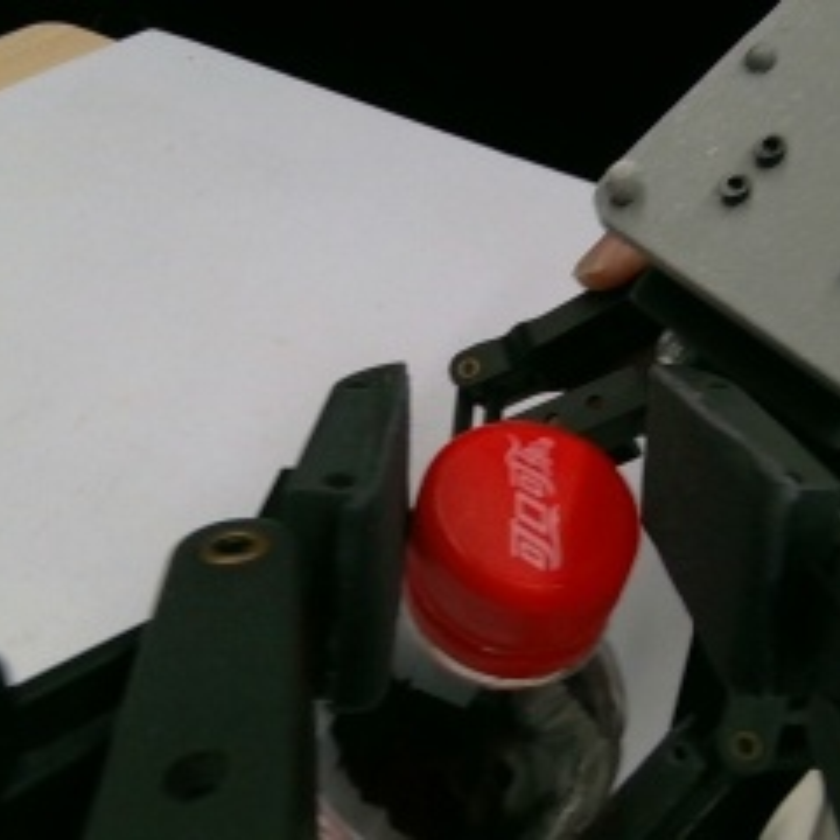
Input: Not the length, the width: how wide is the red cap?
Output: 2.8 centimetres
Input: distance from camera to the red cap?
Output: 9.4 centimetres
